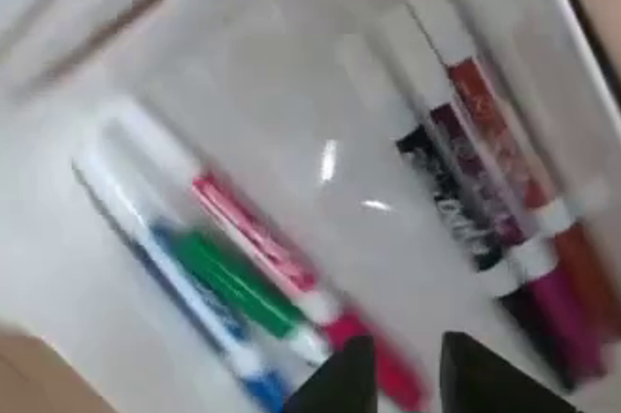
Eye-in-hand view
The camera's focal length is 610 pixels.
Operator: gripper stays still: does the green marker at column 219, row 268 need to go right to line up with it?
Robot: yes
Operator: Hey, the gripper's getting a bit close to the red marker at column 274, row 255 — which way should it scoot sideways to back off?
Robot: right
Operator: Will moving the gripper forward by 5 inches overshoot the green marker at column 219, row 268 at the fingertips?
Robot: yes
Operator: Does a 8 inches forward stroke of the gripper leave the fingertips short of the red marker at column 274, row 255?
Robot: no
